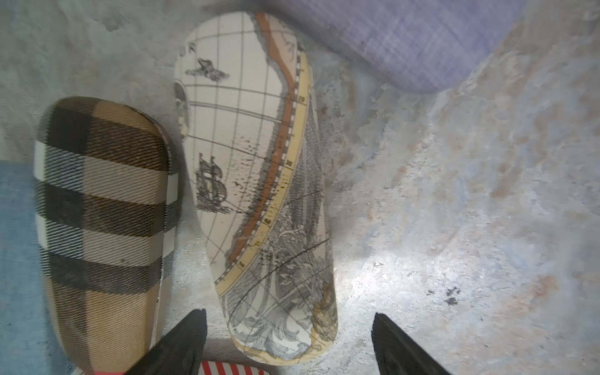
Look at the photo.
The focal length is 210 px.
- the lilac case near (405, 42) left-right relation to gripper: right
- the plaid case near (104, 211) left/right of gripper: left
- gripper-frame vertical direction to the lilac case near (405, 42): up
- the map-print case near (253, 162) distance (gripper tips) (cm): 6.6
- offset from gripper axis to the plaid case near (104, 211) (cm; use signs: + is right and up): (-8.7, 3.9)
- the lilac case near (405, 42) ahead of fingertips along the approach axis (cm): 3.5
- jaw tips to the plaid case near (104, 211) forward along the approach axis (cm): 2.1
